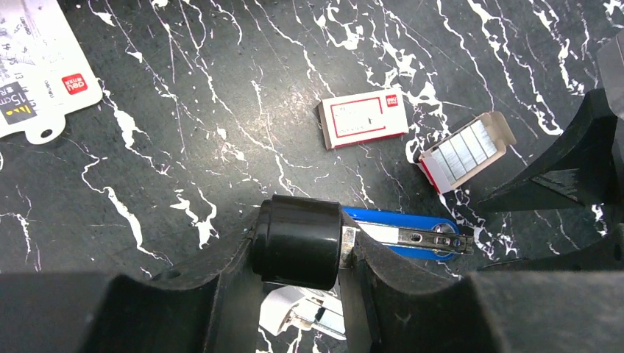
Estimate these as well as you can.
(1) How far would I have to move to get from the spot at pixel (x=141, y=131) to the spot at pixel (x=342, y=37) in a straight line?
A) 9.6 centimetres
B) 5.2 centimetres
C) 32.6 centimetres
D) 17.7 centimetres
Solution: D)
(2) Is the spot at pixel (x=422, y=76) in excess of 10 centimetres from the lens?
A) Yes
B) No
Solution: A)
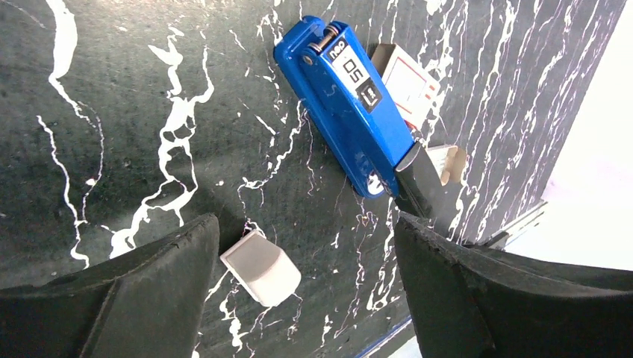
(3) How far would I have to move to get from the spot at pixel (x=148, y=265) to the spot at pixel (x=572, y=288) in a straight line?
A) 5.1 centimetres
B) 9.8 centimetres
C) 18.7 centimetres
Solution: B)
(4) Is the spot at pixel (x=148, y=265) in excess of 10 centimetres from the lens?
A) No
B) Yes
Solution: A)
